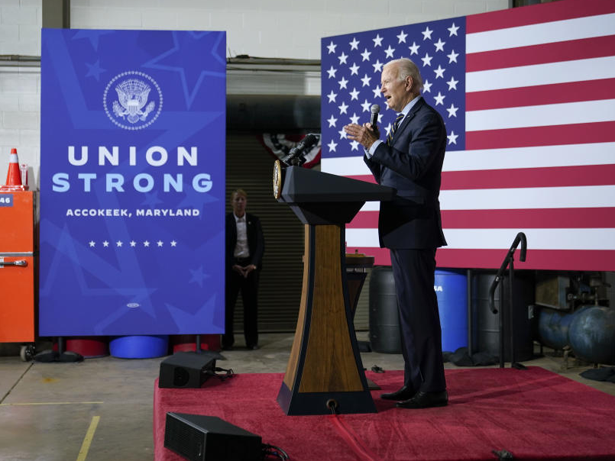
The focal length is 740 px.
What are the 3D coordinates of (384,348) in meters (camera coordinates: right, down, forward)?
(0.73, 1.11, 6.94)

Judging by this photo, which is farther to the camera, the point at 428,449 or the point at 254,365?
the point at 254,365

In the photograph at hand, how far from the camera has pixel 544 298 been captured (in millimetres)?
6630

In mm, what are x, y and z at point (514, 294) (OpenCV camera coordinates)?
(1846, 576, 6557)

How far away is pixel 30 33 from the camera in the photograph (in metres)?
7.66

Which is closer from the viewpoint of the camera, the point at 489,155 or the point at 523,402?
the point at 523,402

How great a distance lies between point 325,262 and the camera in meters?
3.15

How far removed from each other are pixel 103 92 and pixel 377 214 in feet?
8.78

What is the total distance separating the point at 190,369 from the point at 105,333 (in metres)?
3.00

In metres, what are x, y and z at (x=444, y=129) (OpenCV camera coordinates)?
(0.61, -0.45, 3.27)

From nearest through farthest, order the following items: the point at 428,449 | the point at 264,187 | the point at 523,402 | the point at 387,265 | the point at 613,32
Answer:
the point at 428,449, the point at 523,402, the point at 613,32, the point at 387,265, the point at 264,187

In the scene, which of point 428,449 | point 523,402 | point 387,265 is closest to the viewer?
point 428,449

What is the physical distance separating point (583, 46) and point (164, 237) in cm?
384

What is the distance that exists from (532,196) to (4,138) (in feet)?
17.2

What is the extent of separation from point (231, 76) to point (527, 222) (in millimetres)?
3774

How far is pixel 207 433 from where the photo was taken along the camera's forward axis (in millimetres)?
2452

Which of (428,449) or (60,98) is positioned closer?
(428,449)

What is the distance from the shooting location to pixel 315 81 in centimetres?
828

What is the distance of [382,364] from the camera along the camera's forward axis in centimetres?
631

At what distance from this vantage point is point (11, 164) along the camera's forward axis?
6.88 meters

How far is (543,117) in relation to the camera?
19.4 ft

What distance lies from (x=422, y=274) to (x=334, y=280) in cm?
40

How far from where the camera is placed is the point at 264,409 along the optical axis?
3318 millimetres
